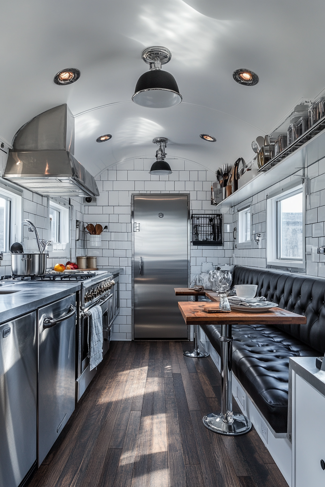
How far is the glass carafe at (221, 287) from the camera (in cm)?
222.9
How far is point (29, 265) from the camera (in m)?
2.67
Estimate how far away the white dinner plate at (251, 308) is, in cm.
185.7
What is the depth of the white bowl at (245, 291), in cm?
206.8
